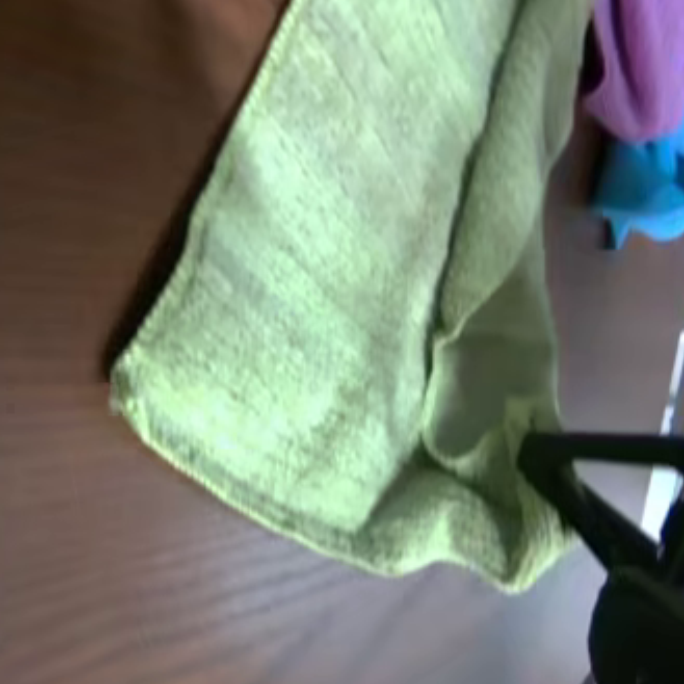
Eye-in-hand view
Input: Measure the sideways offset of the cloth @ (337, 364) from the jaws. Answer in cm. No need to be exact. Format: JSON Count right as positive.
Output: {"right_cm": 2}
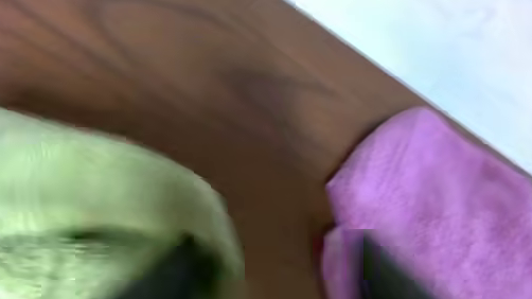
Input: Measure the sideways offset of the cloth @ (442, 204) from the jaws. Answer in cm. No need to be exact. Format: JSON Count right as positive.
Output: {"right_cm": 15}
